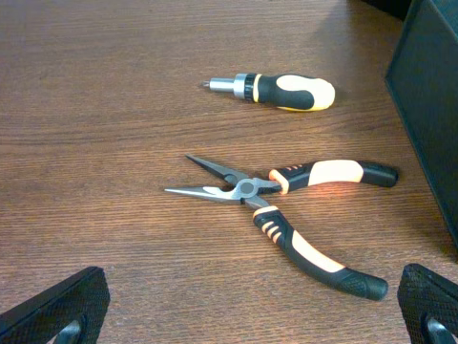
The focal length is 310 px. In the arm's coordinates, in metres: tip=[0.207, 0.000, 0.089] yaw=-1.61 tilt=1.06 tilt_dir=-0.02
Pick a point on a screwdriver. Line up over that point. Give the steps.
Screwdriver: at (296, 92)
Going straight down, the gripper lands at: (260, 330)
Gap right in the image ≈ 0.030 m
Gap up in the image ≈ 0.170 m
Image right, in the arm's axes = (cos(yaw), sin(yaw)) = (cos(-1.61), sin(-1.61)) = (-0.039, -0.999)
Image up, in the arm's axes = (-sin(yaw), cos(yaw)) = (0.999, -0.039)
Move = gap right × image right + gap up × image up = 0.030 × (-0.039, -0.999) + 0.170 × (0.999, -0.039) = (0.169, -0.037) m
Goal = tip + move = (0.207, 0.000) + (0.169, -0.037) = (0.376, -0.037) m
Distance to move = √(0.169² + (-0.037)²) = 0.173 m
Lined up before moving (within 0.02 m)? 0.173 ≥ 0.02, so no
